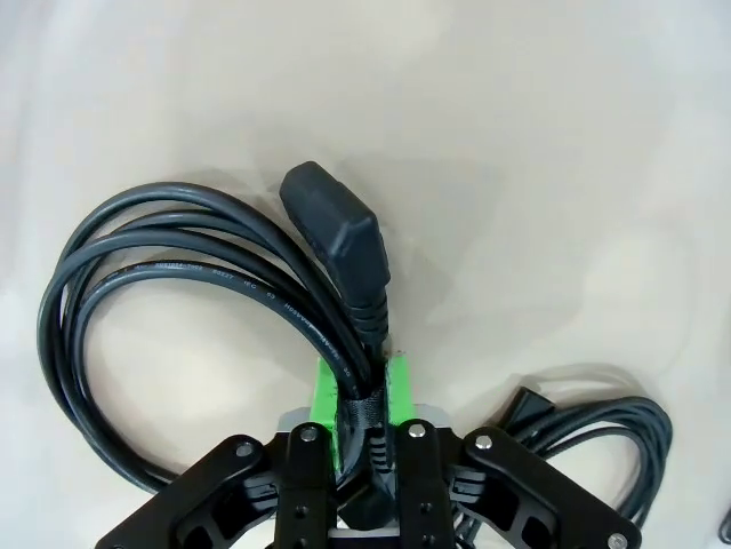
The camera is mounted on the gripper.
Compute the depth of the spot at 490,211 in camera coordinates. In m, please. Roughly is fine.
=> 0.14 m
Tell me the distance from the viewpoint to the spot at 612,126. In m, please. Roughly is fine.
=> 0.13 m
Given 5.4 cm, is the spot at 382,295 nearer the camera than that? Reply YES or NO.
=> NO
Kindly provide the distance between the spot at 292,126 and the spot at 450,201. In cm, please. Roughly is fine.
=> 6 cm
